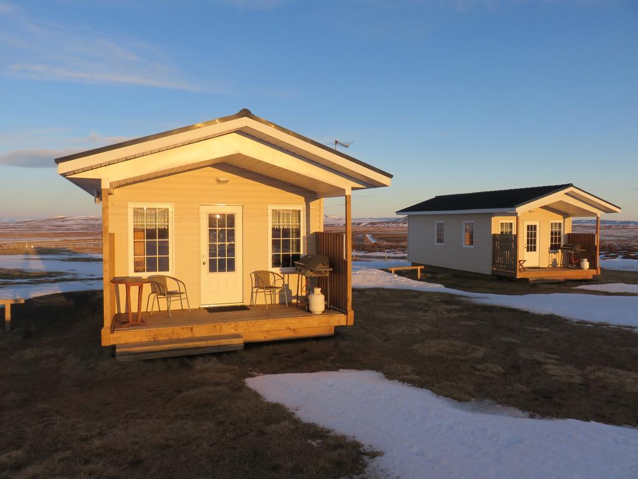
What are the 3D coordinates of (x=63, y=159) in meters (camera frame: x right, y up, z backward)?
(-3.54, 1.11, -6.34)

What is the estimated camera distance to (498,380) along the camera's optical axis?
6.07 m

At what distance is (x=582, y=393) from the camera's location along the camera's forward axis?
18.5 ft

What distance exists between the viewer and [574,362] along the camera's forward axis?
699 centimetres

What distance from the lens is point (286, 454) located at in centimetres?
401

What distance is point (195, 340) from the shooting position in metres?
7.27

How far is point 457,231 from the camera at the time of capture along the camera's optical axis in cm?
2012

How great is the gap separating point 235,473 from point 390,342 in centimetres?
495

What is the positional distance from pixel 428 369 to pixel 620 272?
18628mm

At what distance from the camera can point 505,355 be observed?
736 cm

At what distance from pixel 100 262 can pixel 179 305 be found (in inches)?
692

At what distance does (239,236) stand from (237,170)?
1.30m

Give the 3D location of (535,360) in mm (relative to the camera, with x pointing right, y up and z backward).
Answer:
(3345, -1863, -7086)

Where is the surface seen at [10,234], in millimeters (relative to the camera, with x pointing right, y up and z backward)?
(-44130, 759, -65688)

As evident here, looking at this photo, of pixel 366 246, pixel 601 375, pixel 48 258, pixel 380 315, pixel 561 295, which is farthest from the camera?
pixel 366 246

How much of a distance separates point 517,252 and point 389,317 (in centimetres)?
857

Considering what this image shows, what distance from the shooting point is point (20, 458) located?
3.92 m

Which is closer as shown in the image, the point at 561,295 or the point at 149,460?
the point at 149,460

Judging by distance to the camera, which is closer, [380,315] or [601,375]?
[601,375]

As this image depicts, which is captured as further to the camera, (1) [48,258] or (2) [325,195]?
(1) [48,258]

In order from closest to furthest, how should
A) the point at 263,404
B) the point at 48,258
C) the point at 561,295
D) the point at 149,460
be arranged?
the point at 149,460 < the point at 263,404 < the point at 561,295 < the point at 48,258

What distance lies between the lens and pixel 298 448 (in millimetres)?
4109

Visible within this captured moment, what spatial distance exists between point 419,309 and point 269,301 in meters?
4.17
